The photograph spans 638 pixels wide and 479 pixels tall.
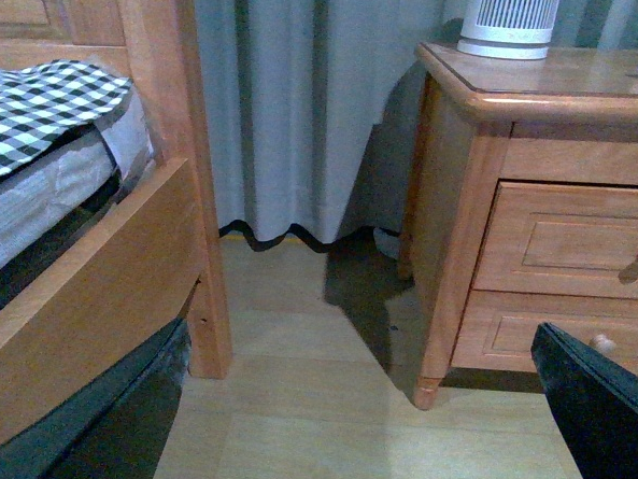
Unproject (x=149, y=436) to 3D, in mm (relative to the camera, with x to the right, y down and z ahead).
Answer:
(-33, 38, 82)

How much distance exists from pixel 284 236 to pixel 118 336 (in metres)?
0.76

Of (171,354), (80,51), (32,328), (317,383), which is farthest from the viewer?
(317,383)

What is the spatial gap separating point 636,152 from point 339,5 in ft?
1.79

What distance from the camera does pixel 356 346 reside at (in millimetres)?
784

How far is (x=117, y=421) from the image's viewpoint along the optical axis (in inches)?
2.81

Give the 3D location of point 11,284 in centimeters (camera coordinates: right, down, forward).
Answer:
(-20.8, 3.1, 28.9)

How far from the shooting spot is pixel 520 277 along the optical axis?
51.0 cm

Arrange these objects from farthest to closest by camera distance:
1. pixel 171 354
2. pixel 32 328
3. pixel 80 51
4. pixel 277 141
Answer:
pixel 277 141
pixel 80 51
pixel 32 328
pixel 171 354

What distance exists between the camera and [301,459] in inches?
23.52

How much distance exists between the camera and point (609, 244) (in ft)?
1.58

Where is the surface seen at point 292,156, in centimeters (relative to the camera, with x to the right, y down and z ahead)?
(-6.0, -18.6, 97.2)

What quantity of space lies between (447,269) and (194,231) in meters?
0.31

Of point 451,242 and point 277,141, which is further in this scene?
point 277,141

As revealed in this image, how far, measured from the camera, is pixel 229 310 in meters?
0.86

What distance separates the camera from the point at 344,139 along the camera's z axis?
2.956 feet

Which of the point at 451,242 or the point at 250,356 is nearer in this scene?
the point at 451,242

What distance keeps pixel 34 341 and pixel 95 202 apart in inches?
6.14

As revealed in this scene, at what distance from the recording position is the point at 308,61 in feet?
2.84

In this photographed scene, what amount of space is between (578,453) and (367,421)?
1.997 ft

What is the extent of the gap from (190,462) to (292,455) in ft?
0.46

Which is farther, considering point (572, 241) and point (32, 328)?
point (572, 241)

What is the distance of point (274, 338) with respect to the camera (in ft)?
2.61
